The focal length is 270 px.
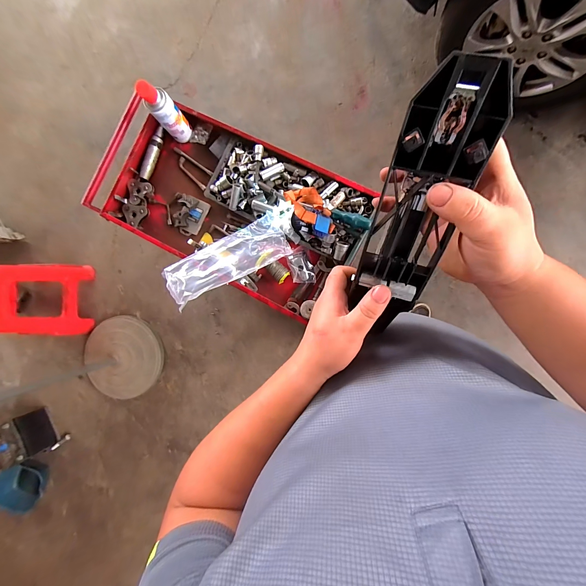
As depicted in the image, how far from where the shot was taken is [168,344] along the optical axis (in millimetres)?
1473

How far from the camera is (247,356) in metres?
1.47

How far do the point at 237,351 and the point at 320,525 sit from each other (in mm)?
1335

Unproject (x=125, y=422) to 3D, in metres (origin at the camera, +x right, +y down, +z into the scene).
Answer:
(-0.938, 0.722, 1.492)

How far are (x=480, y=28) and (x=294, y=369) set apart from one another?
1513 mm

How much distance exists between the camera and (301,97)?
1.44 meters

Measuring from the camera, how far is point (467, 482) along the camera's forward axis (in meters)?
0.17

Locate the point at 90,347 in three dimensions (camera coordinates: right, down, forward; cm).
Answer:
(-110.0, 29.6, 145.4)

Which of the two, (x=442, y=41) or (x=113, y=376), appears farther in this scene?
(x=113, y=376)

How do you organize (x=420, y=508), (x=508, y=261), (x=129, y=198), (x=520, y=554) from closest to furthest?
(x=520, y=554), (x=420, y=508), (x=508, y=261), (x=129, y=198)

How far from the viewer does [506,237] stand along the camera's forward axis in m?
0.20

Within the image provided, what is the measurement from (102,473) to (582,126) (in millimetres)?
2959

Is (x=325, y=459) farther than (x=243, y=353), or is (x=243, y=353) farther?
(x=243, y=353)

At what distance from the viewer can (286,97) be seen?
144.6 cm

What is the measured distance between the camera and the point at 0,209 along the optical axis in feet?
5.24

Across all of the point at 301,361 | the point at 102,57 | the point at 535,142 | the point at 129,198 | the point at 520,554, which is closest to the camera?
the point at 520,554

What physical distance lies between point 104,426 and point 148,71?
2060 millimetres

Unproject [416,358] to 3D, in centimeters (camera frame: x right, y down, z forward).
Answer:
(13.0, 6.9, 28.2)

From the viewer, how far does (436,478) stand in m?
0.18

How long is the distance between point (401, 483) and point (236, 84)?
1.87 m

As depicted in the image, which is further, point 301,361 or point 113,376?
point 113,376

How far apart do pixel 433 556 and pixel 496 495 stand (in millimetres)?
52

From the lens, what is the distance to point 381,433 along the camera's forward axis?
22.8 centimetres
